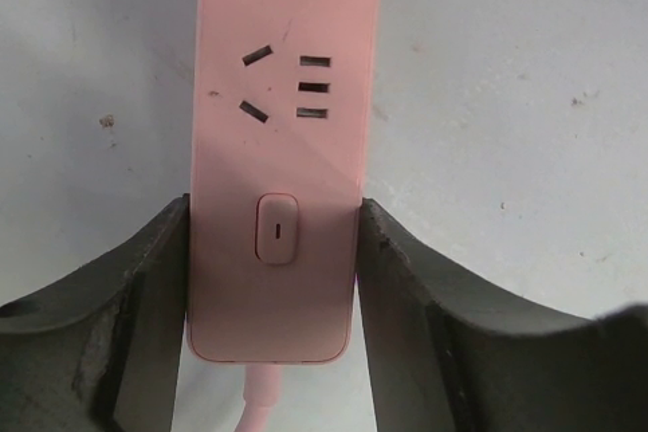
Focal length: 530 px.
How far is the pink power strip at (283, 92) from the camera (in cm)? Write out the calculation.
Physical span ≈ 4.4 cm
Edge pixels: (194, 89), (370, 96)
Span in the image = √((370 - 194)² + (96 - 89)²) = 176 px
Depth = focal length · physical span / span in the image = 530 · 4.4 / 176 = 13.2 cm
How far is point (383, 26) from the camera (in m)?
0.155
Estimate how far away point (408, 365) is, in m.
0.086
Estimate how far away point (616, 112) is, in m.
0.166
